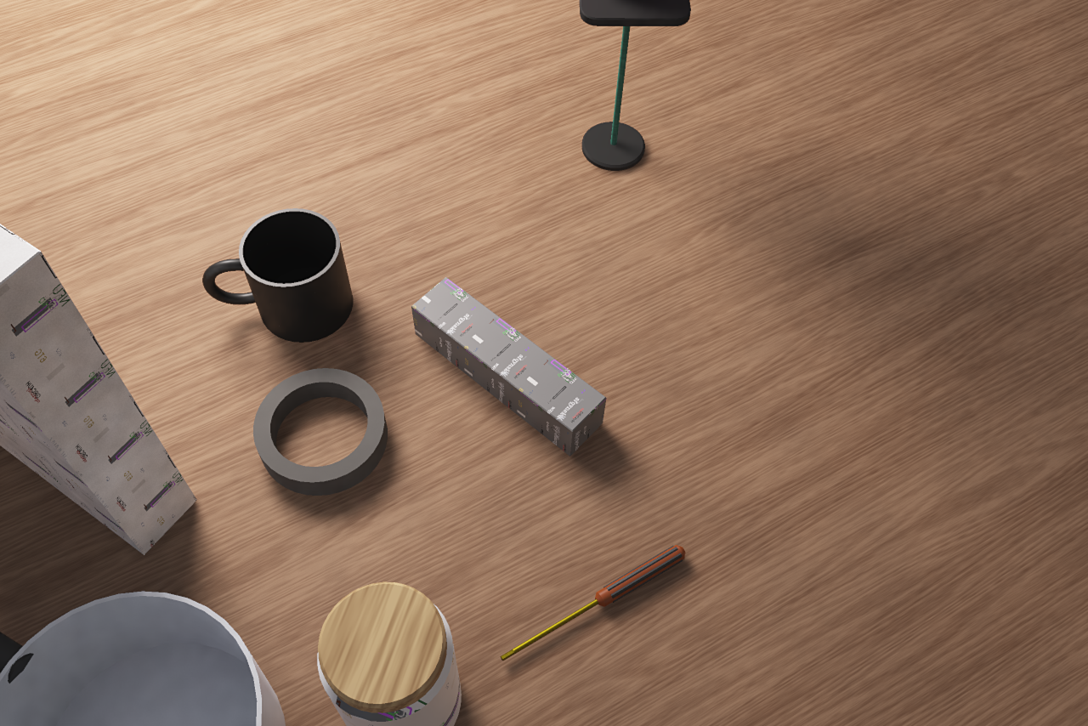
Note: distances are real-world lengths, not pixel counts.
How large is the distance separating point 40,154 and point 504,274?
1.533 feet

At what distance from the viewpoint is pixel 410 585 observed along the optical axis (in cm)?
76.1

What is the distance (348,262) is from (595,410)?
0.279 m

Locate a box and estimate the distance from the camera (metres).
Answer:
(509, 365), 0.815 metres

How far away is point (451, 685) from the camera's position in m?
0.639

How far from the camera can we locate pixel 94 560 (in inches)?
30.14

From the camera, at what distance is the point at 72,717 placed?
0.701 metres

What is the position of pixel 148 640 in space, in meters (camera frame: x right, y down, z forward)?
(-0.277, 0.194, 0.717)

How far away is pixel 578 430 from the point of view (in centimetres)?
79.5

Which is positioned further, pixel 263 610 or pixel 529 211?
pixel 529 211

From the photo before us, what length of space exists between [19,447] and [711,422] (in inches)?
20.78

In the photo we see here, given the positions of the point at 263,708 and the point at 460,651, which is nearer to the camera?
the point at 263,708

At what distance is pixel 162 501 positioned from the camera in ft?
2.470

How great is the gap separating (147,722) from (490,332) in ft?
1.237

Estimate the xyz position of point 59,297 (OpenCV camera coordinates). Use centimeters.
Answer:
(-26.5, -3.6, 56.1)

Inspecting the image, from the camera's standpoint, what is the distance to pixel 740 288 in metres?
0.914

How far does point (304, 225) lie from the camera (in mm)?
862

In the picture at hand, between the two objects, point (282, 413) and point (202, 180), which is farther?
point (202, 180)
